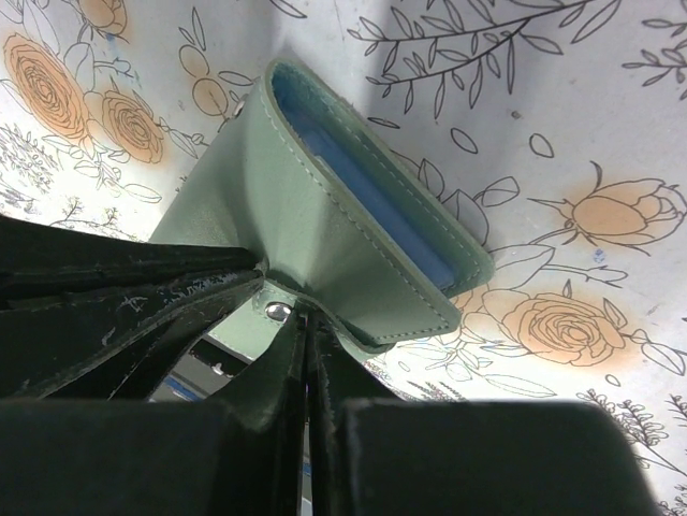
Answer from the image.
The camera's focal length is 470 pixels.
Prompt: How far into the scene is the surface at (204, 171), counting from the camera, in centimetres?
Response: It's roughly 13.1cm from the lens.

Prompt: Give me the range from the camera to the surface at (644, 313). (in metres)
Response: I'd say 0.111m.

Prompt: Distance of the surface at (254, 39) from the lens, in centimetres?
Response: It's 11.0cm away.

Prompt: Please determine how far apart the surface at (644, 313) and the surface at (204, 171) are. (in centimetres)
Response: About 11.7cm.

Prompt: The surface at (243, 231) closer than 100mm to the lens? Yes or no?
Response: No.

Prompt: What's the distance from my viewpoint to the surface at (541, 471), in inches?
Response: It's 1.2in away.

